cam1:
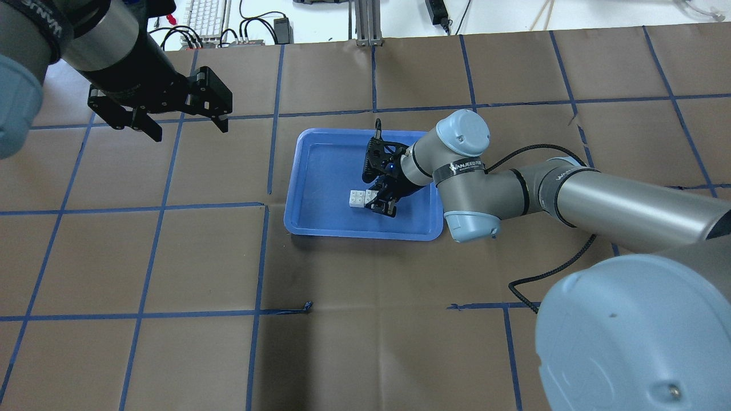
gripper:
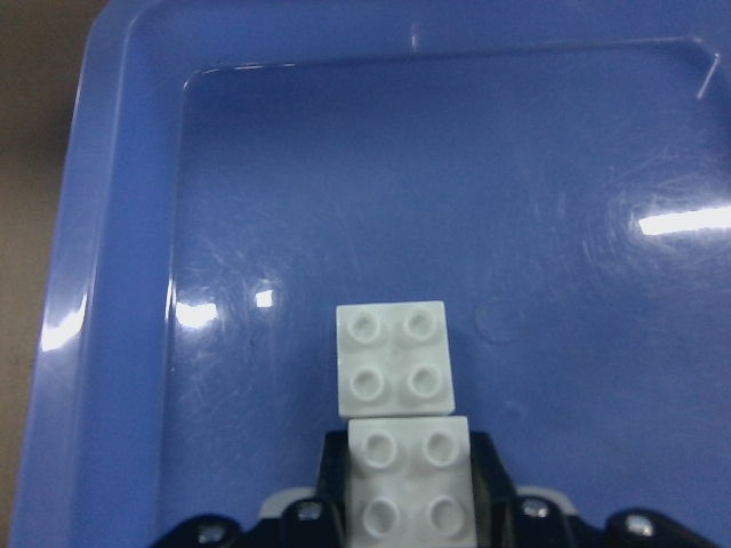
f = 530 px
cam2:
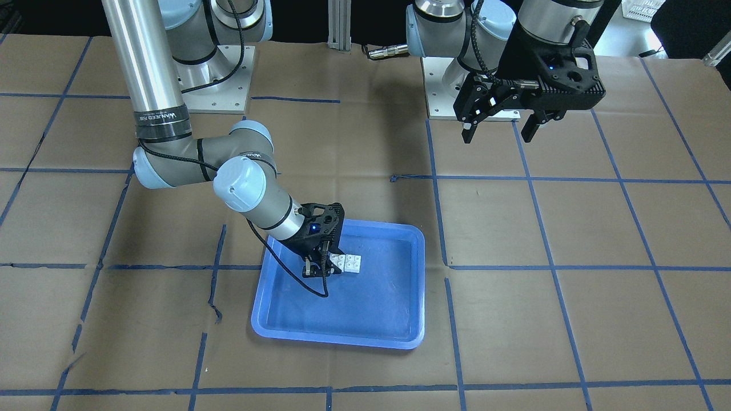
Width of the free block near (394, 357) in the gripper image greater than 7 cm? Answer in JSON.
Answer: {"result": false}
